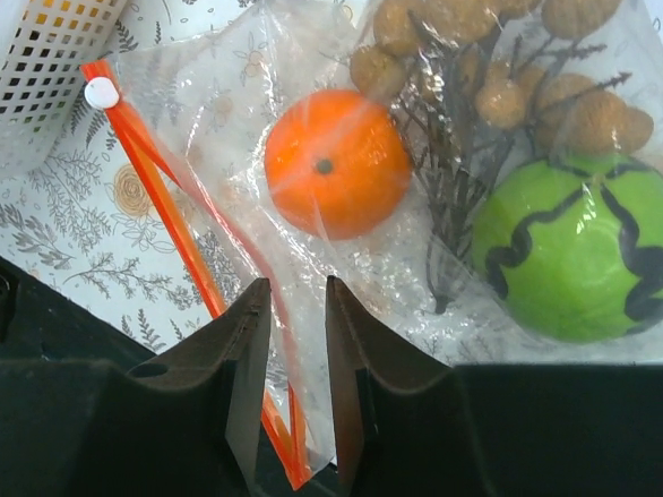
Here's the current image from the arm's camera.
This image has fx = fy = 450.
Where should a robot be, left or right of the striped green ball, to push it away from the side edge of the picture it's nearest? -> right
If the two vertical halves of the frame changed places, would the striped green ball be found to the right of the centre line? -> no
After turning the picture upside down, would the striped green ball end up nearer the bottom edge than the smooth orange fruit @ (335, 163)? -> no
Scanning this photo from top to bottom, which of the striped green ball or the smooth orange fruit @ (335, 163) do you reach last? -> the striped green ball
